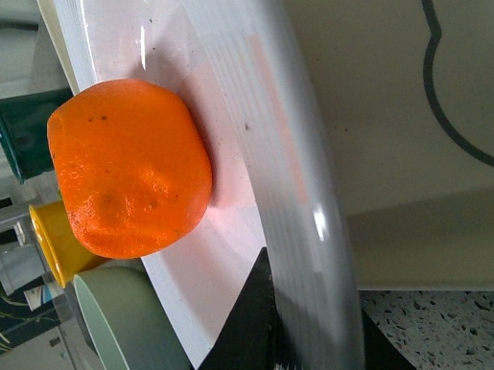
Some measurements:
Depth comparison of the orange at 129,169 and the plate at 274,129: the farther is the orange.
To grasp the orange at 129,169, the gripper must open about 5.5 cm.
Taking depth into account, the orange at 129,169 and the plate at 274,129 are 8.8 cm apart.
